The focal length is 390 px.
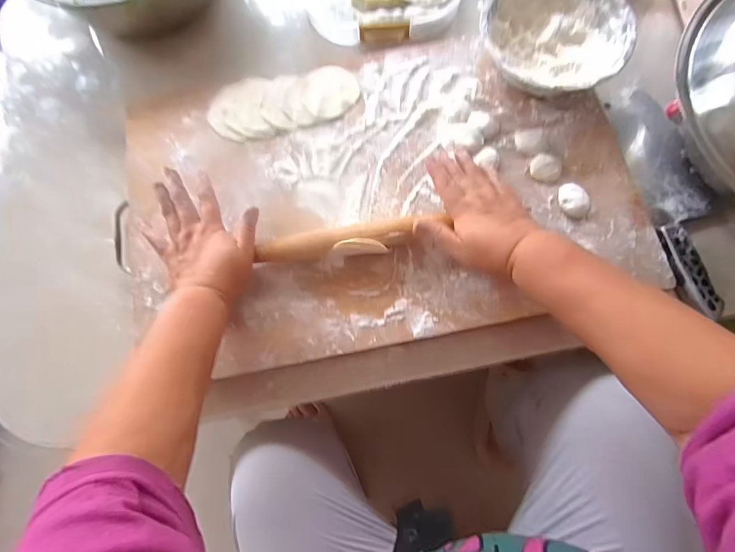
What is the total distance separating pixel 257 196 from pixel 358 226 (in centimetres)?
13.0

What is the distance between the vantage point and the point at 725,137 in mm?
386

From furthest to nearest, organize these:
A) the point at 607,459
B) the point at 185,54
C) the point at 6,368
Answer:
1. the point at 185,54
2. the point at 6,368
3. the point at 607,459

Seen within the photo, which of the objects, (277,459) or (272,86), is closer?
(277,459)

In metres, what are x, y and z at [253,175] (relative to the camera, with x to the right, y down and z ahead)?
(-0.132, -0.117, 0.455)

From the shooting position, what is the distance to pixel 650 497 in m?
0.340

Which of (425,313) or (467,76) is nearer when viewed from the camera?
(425,313)

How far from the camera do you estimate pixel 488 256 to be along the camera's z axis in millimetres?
363

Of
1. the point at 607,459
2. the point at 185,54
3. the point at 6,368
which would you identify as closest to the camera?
the point at 607,459

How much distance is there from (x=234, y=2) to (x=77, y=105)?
0.820 feet

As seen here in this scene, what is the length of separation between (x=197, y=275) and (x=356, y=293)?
0.157 meters

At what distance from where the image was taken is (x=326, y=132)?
1.539 ft

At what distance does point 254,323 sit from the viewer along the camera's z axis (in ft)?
1.353

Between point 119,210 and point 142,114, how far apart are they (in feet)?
0.411

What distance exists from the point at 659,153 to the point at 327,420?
70.3cm

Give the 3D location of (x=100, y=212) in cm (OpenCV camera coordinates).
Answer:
(-31.8, -7.6, 46.9)

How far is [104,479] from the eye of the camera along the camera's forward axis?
0.228 m

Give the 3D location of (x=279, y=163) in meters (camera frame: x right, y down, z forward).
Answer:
(-0.102, -0.132, 0.459)

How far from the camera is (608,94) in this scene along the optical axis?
0.482m

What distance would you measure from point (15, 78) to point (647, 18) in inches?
33.50

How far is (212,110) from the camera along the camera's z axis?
47.6 cm

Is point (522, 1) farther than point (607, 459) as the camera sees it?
Yes

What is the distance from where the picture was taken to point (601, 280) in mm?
312
